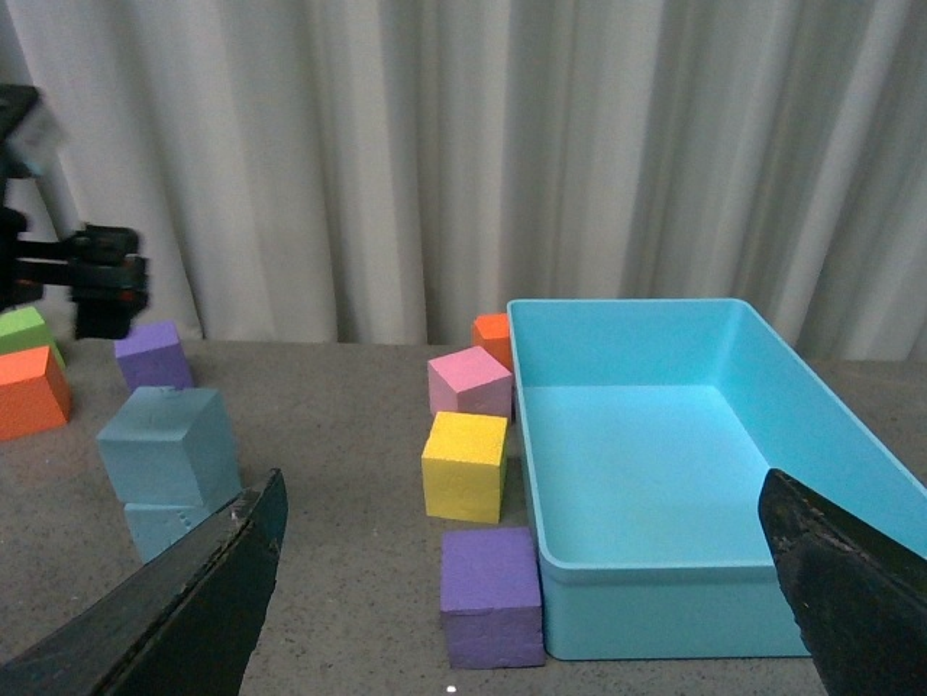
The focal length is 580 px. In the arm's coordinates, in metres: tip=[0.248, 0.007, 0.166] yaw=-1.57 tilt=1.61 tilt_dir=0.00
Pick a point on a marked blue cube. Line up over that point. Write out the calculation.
Marked blue cube: at (165, 445)
Going straight down, the gripper lands: below the picture
Offset right in the picture ≈ -0.207 m
Offset up in the picture ≈ 0.223 m
Picture right, in the arm's axes = (cos(yaw), sin(yaw)) = (cos(-1.57), sin(-1.57)) = (0.001, -1.000)
Picture up, in the arm's axes = (-sin(yaw), cos(yaw)) = (1.000, 0.001)
Move = offset right * picture right + offset up * picture up = -0.207 * (0.001, -1.000) + 0.223 * (1.000, 0.001) = (0.223, 0.207) m
Goal = tip + move = (0.248, 0.007) + (0.223, 0.207) = (0.471, 0.214) m
Length of the move = sqrt(0.223^2 + 0.207^2) = 0.304 m
Lined up before the move (within 0.02 m)? 0.304 >= 0.02, so no
